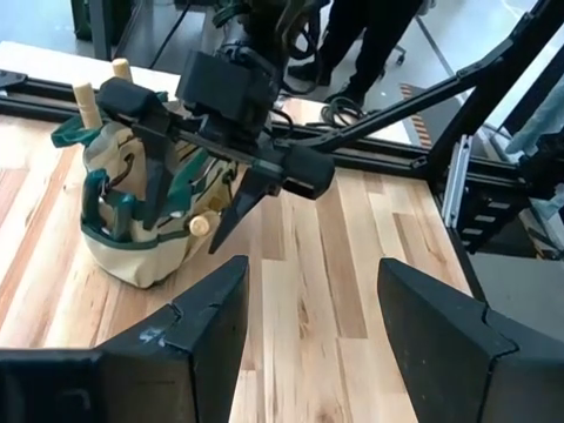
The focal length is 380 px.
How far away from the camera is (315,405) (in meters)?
0.40

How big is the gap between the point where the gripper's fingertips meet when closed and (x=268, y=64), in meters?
0.24

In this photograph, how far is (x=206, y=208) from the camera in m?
0.39

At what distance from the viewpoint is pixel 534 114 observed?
229.2cm

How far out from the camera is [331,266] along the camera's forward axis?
53.1 centimetres

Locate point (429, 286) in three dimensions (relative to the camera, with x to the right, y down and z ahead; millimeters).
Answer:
(33, 17, 84)

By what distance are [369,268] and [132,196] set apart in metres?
0.35

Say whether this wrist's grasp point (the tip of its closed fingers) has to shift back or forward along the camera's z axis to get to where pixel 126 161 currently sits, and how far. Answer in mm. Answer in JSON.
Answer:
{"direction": "forward", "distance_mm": 226}

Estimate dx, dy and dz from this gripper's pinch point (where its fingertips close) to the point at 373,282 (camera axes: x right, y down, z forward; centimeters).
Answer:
(11.7, 7.9, 42.2)

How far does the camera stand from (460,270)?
0.59 metres

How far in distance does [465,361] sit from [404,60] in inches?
138.27

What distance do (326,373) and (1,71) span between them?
25.02 inches

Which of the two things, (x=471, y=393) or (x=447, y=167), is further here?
(x=447, y=167)

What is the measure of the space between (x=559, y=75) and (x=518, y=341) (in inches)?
106.20

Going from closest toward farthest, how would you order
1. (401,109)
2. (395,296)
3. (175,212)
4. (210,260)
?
1. (395,296)
2. (175,212)
3. (210,260)
4. (401,109)

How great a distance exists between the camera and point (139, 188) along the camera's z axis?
343mm

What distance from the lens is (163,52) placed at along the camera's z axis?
2196mm

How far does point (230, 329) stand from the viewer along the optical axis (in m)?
0.08

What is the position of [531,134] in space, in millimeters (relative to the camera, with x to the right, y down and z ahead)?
(1532, -472, 2325)

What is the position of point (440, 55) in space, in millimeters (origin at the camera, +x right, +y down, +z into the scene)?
(1388, -1368, 3340)

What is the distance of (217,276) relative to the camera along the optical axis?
9.0 cm

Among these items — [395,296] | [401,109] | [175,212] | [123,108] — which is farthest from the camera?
[401,109]

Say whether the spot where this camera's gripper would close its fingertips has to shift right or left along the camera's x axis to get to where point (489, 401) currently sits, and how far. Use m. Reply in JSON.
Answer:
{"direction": "right", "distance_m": 0.023}

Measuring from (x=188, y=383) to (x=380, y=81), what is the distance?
300.6cm

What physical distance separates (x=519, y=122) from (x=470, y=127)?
222.8 centimetres

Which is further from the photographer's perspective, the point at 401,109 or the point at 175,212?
the point at 401,109

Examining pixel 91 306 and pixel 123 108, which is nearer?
pixel 123 108
